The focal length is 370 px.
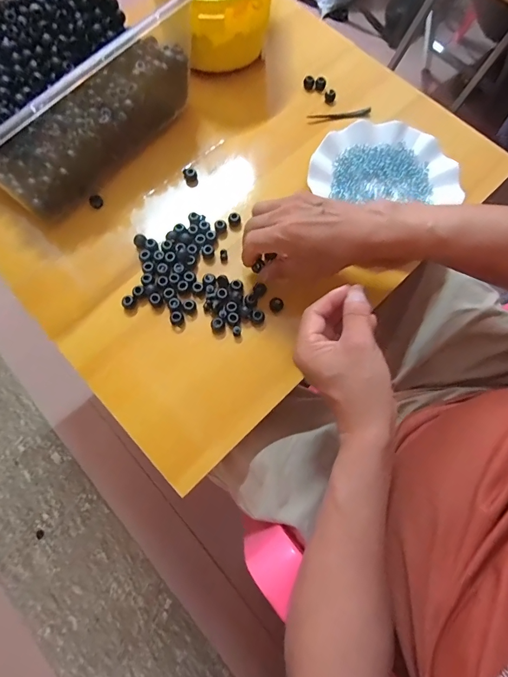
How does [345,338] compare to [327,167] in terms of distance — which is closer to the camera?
[345,338]

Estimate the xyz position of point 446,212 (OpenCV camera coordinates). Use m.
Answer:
(0.186, -0.121, 0.357)

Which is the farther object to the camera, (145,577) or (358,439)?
(145,577)

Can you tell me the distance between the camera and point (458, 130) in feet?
1.734

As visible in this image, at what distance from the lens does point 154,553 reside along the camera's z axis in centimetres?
78.1

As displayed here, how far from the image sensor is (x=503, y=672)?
0.195m

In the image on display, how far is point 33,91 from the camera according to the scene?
444mm

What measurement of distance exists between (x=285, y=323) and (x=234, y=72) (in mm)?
388

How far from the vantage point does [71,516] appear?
79.9 centimetres

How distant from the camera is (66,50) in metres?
0.456

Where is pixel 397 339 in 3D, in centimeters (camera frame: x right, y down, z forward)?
(21.2, 0.2, 54.6)

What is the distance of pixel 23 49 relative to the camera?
44.6 centimetres

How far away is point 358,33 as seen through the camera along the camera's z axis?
4.467ft

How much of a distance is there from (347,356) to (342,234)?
4.84 inches

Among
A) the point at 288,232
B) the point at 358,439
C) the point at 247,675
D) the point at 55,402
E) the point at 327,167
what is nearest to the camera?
the point at 358,439

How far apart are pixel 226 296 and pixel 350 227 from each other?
5.92 inches

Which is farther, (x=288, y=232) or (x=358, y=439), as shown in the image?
(x=288, y=232)

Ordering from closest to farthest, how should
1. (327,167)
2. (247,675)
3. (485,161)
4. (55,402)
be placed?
(327,167)
(485,161)
(247,675)
(55,402)

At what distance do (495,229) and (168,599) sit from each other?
33.38 inches

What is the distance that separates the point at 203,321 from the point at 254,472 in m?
0.173

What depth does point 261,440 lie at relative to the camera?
404mm

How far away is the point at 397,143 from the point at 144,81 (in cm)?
31.7

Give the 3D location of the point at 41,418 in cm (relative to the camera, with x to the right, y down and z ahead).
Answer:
(-49.3, 18.7, 85.9)
